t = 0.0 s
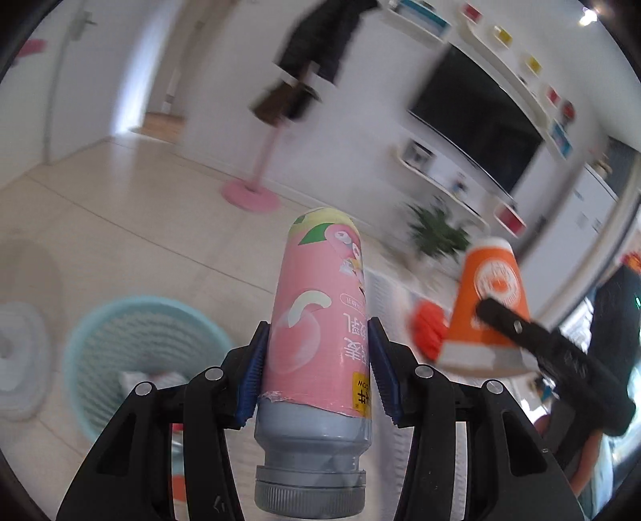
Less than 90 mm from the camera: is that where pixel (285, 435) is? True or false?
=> true
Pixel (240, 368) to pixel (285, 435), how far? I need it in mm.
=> 28 mm
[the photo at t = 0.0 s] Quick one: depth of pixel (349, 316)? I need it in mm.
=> 103 mm
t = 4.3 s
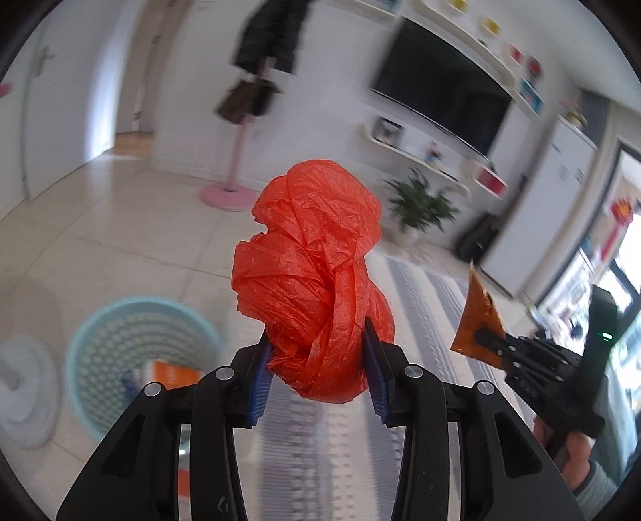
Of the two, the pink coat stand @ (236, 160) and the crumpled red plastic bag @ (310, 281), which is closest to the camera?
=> the crumpled red plastic bag
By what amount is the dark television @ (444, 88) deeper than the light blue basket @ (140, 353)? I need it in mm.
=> 835 mm
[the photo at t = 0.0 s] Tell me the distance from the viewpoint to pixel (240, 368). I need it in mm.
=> 78 mm
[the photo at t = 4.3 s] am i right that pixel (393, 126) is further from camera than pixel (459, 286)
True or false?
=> true
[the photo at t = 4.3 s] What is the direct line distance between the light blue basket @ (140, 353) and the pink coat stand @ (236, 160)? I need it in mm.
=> 1228 mm
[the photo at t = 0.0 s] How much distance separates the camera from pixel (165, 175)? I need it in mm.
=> 1228 mm
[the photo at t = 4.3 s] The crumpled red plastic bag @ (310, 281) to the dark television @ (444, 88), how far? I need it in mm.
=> 1842 mm
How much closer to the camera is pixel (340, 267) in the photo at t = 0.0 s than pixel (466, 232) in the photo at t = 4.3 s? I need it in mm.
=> 1820 mm
